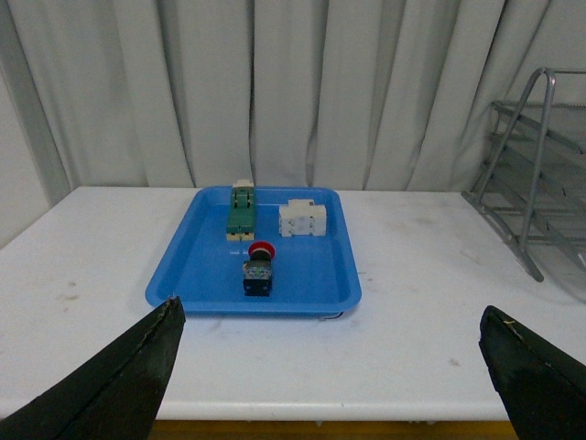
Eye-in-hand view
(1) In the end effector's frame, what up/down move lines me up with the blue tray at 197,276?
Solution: Shift 24.8 centimetres down.
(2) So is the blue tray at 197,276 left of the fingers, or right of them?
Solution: That's left.
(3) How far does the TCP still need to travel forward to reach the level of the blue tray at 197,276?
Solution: Approx. 33.1 centimetres.
